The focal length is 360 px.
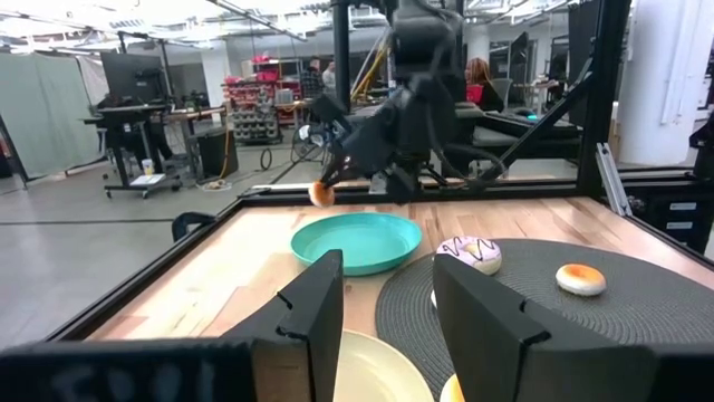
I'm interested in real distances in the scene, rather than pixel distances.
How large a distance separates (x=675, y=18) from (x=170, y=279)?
12.439 ft

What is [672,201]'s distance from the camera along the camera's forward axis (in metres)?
0.692

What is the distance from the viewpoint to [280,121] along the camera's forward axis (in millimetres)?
4632

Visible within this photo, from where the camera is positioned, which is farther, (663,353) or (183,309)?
(183,309)

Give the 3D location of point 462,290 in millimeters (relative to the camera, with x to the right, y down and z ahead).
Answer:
(24, 20, 84)

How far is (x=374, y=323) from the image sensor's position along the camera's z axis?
0.360 meters

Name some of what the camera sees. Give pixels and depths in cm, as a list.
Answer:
- teal plate (357, 241): 53.8 cm

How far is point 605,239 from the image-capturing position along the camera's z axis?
499 millimetres

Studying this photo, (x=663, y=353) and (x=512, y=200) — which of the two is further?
(x=512, y=200)

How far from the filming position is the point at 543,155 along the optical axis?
2.436ft

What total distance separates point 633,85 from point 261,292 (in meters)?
3.777

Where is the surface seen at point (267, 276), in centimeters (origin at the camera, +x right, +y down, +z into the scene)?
(-12.1, 9.3, 47.1)

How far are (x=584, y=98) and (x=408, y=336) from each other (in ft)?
1.887

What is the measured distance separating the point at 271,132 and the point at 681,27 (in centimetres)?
407.6

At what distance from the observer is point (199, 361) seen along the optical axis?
3.5cm

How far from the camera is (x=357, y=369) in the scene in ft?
0.954

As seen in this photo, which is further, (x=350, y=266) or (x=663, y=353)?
(x=350, y=266)

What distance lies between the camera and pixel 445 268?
0.095 metres
